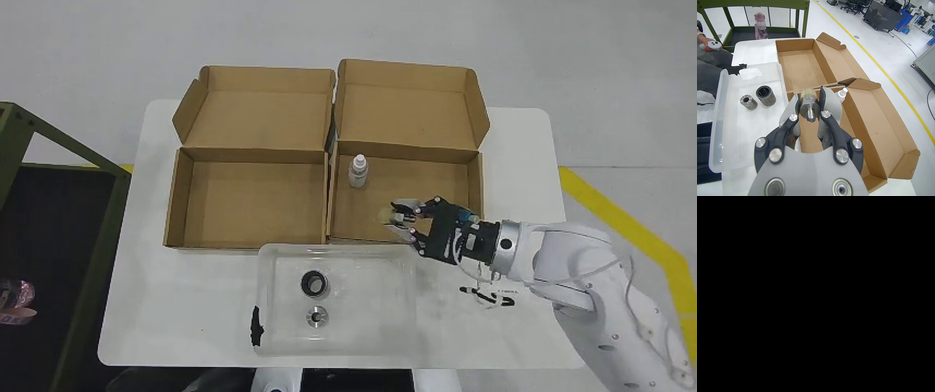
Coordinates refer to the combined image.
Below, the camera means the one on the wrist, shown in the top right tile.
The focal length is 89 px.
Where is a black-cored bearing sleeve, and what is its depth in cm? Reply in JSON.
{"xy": [765, 96], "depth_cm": 29.0}
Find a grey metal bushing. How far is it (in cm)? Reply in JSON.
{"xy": [747, 102], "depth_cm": 29.0}
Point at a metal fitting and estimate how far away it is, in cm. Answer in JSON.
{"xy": [808, 105], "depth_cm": 10.8}
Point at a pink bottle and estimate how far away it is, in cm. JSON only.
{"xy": [761, 26], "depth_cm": 72.4}
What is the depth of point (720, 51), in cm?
51.9
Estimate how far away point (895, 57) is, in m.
1.876
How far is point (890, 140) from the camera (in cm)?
32.2
